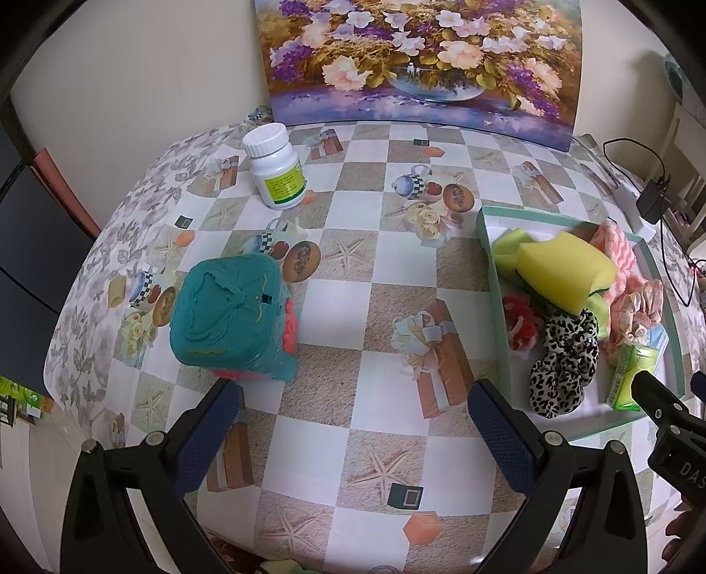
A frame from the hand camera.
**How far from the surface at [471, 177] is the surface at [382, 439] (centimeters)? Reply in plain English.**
It comes to 33 cm.

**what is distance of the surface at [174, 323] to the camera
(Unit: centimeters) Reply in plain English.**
16 cm, roughly.

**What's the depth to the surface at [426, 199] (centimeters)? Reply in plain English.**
Its depth is about 30 cm.

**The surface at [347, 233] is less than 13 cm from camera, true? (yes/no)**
no

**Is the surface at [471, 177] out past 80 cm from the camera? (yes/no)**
no

